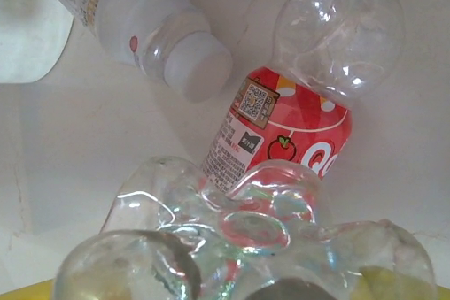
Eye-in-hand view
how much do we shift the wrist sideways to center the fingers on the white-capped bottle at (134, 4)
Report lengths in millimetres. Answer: My estimate is 58 mm left.
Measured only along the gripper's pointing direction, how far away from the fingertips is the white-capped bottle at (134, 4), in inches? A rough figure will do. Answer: Around 6 in to go.
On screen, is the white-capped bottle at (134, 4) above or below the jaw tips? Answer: The white-capped bottle at (134, 4) appears above the jaw tips in the camera image.
